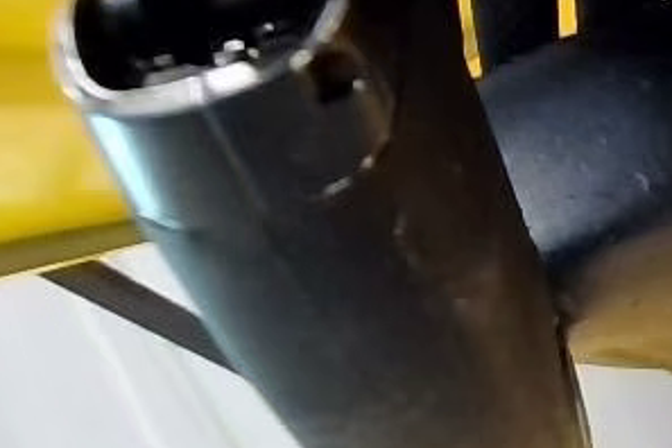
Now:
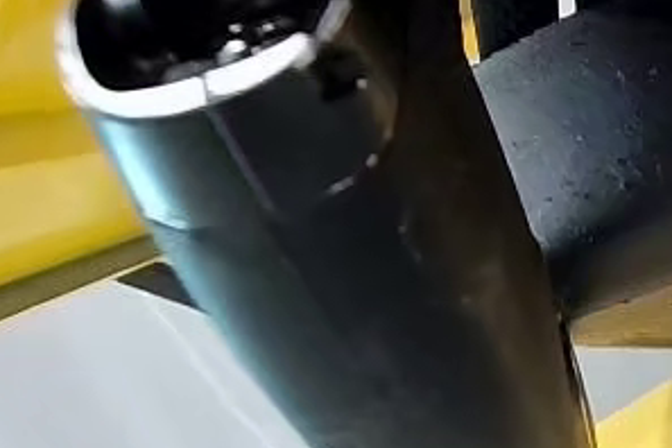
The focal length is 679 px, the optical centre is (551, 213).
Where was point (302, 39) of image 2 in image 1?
moved
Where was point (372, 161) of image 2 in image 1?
on the gripper
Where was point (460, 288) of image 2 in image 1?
on the gripper
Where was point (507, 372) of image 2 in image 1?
on the gripper
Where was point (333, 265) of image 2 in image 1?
on the gripper
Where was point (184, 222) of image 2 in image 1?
on the gripper
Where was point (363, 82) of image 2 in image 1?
on the gripper
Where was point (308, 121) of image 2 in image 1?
on the gripper
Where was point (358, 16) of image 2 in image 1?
on the gripper
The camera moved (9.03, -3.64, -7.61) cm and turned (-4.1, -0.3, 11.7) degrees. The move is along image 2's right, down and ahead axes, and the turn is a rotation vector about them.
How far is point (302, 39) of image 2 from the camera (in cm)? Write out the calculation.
Match in image 1: it moved, so can't triangulate
Depth by eye ≈ 5.7 cm
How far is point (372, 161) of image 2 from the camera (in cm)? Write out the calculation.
Match in image 1: it moves with the camera, so can't triangulate
Depth by eye ≈ 6.2 cm
